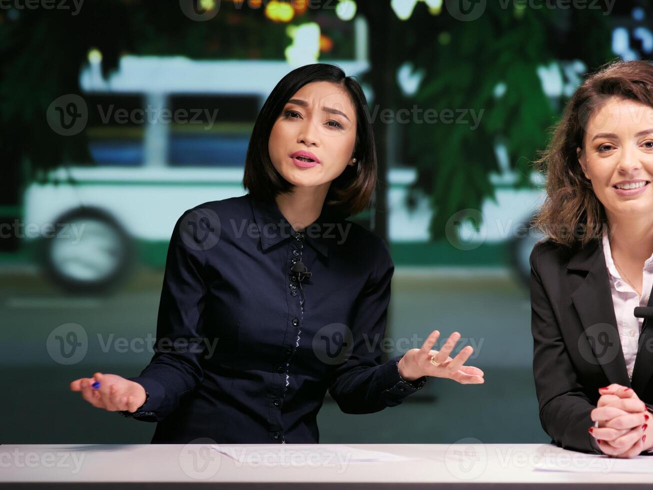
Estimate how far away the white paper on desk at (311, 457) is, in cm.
454.8
